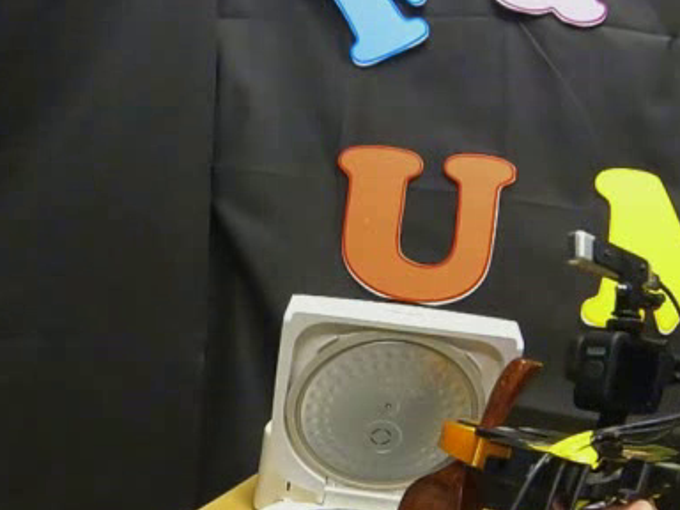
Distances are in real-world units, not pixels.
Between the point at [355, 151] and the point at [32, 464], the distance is 803 mm.
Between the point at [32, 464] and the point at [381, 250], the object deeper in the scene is the point at [381, 250].
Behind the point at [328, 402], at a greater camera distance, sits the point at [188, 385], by 476 mm.
